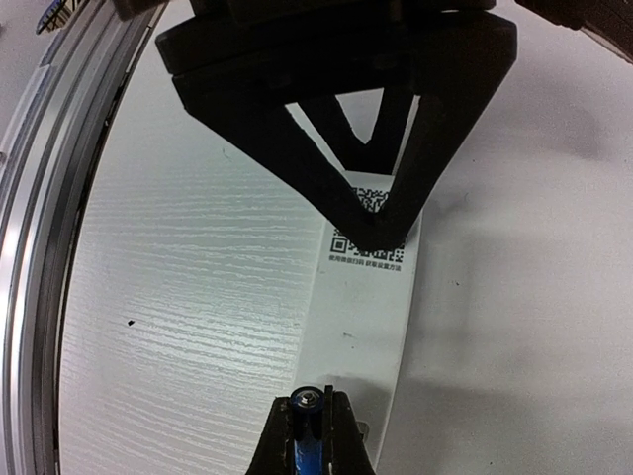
<question>Need depth of the blue battery at column 309, row 399 from the camera.
[A] 0.040 m
[B] 0.086 m
[C] 0.018 m</question>
<answer>[B]</answer>
<question>Compare the depth of the point at column 421, row 407 and the point at column 107, row 303. Which is farther?
[A] the point at column 421, row 407
[B] the point at column 107, row 303</question>
<answer>[B]</answer>
<question>is the point at column 88, row 289 further away than 0.2 m from cam
[A] No
[B] Yes</question>
<answer>[A]</answer>
<question>Tell me how far into the scene the point at column 348, row 294 sits, measured from the camera.
[A] 0.189 m
[B] 0.112 m</question>
<answer>[B]</answer>
<question>Is the camera closer to the point at column 332, row 351 than to the point at column 279, row 409?
[A] No
[B] Yes</question>
<answer>[A]</answer>
<question>Please tell me the depth of the point at column 384, row 166 as seen from the camera.
[A] 0.133 m
[B] 0.258 m</question>
<answer>[A]</answer>
